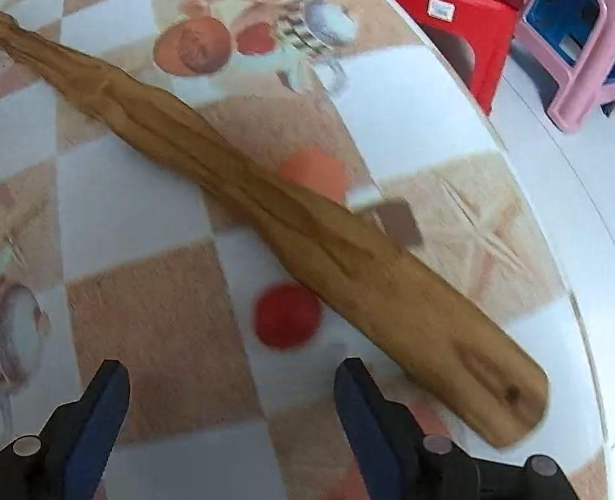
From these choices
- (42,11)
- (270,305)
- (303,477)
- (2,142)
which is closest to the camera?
(303,477)

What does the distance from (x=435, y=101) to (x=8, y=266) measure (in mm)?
200

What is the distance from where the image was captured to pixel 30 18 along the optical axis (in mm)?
201

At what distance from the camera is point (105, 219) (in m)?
0.142

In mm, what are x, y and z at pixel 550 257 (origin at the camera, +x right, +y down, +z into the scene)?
(100, 2, 139)

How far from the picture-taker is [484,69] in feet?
2.540

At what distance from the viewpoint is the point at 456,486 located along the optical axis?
0.065 metres

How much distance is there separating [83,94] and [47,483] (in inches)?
6.56

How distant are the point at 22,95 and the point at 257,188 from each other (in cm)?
15.8

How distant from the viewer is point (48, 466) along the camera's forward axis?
5.9cm

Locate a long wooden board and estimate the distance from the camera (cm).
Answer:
(240, 175), 13.7 cm

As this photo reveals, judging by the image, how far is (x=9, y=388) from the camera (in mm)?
114

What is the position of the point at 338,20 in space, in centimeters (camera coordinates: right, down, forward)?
(2.1, -11.9, 18.1)

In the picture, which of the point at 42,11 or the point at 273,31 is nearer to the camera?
the point at 273,31

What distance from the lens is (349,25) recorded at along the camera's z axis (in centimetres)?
18.0

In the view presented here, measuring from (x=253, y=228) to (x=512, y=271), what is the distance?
0.100 m

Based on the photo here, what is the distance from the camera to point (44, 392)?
0.380ft

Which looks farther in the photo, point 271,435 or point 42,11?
point 42,11

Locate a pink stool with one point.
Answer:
[588, 21]
